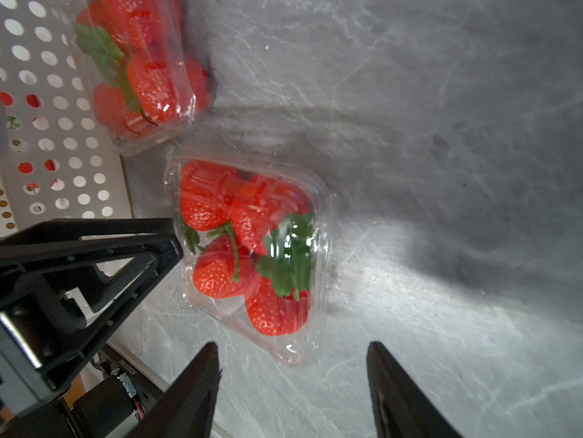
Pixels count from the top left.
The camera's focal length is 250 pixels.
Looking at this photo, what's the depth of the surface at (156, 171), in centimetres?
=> The camera is 22.0 centimetres from the surface at (156, 171).
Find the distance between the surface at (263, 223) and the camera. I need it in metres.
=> Close to 0.124 metres.
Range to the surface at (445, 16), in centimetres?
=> About 9.0 centimetres from the camera.
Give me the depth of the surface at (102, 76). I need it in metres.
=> The camera is 0.161 metres from the surface at (102, 76).
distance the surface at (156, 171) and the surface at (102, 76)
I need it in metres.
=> ~0.076 metres
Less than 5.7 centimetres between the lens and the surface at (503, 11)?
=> no
